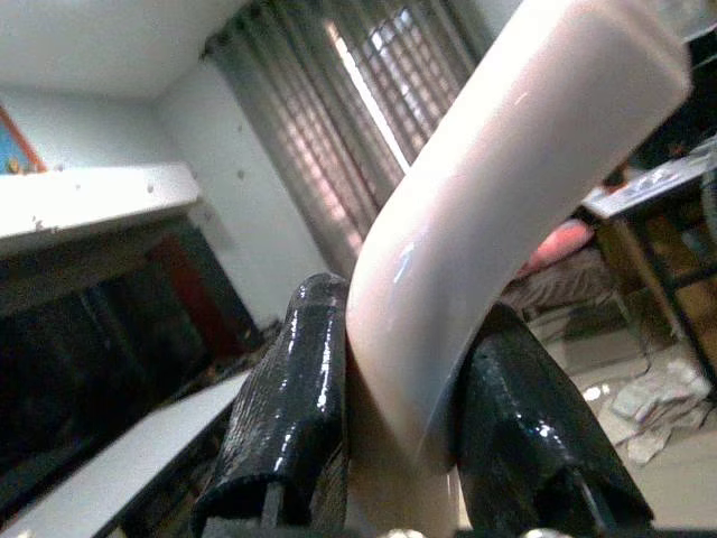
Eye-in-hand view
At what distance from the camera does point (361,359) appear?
6.9 cm

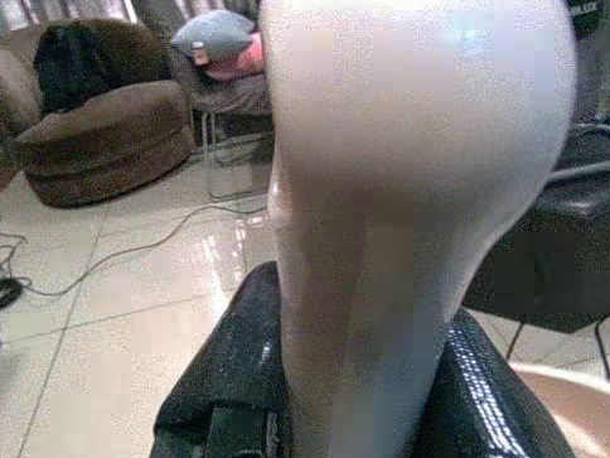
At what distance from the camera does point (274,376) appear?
6.4 cm

